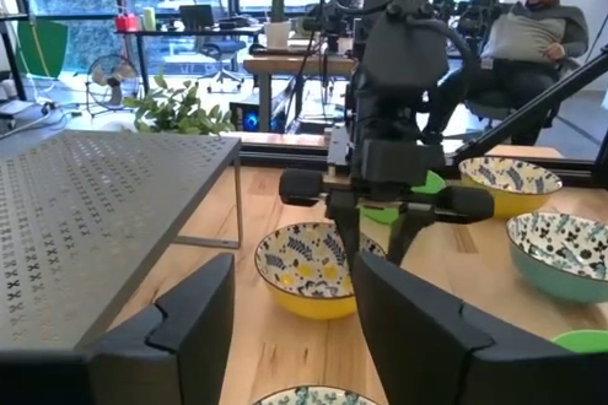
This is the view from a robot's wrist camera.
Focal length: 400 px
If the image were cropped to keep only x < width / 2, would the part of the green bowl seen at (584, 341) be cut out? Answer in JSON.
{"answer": "yes"}
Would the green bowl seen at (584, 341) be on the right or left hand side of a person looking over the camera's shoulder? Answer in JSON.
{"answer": "right"}
